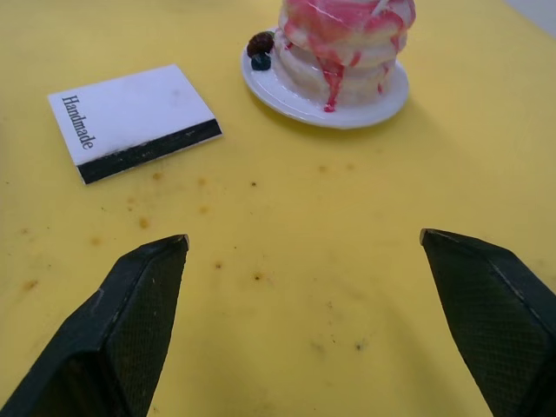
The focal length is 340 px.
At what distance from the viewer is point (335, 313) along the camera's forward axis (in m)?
0.153

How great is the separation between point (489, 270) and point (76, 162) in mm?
187

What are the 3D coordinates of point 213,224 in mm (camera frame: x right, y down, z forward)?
(-32, 8, 173)

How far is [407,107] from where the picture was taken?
0.807ft

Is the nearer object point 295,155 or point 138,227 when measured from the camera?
point 138,227

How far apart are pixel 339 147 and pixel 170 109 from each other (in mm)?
108

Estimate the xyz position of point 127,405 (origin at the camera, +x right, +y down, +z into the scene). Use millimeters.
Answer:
(-28, 37, 63)

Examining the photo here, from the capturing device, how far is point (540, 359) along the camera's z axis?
59 mm

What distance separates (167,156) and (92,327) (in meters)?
0.149

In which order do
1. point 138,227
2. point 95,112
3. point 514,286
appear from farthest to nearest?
1. point 95,112
2. point 138,227
3. point 514,286

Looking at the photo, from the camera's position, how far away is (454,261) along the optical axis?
86 mm

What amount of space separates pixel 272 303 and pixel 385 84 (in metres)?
0.160

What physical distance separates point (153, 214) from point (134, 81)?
0.102 meters

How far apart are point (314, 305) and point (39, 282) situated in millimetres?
122

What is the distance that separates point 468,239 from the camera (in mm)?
87

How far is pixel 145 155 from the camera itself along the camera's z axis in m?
0.190

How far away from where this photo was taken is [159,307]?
79 mm

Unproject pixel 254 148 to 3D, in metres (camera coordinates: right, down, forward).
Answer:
(-0.013, -0.036, 0.206)

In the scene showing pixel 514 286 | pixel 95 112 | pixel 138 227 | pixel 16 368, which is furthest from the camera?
pixel 95 112

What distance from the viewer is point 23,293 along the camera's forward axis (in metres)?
0.145

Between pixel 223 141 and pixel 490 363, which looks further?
pixel 223 141

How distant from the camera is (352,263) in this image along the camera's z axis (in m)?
0.168

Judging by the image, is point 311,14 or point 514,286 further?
point 311,14
